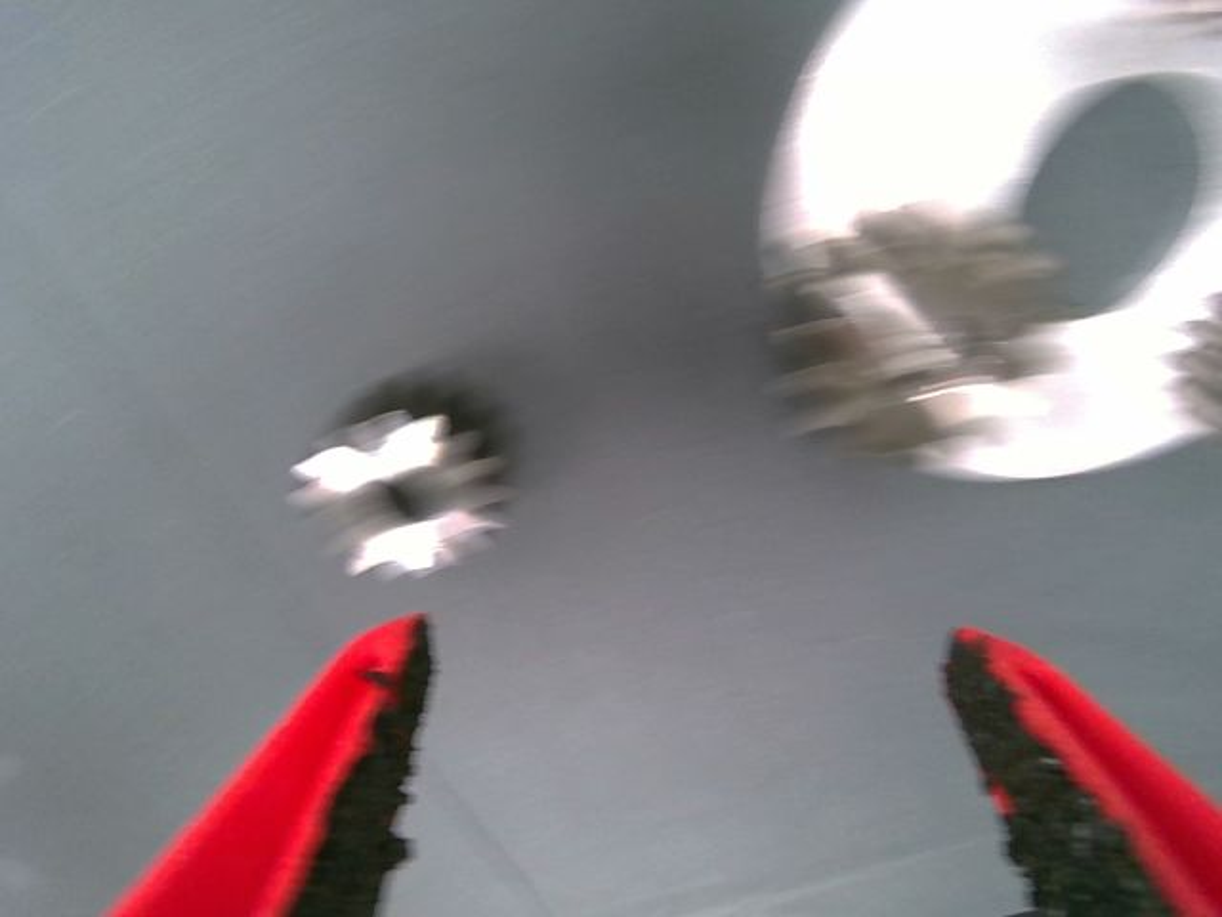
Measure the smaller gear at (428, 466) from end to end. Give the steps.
Actual span ≈ 4.7 cm
Edge pixels: (339, 536), (495, 414)
Span in pixels = √((495 − 339)² + (536 − 414)²) = 198 px
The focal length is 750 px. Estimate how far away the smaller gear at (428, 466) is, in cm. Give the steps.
Distance = focal length × actual span ÷ span in pixels = 750 × 4.7 ÷ 198 = 17.8 cm
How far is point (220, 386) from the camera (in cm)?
17.7
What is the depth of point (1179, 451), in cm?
19.9
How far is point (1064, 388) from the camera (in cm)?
18.3
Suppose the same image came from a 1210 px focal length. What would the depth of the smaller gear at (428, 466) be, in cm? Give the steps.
Distance = focal length × actual span ÷ span in pixels = 1210 × 4.7 ÷ 198 = 28.7 cm
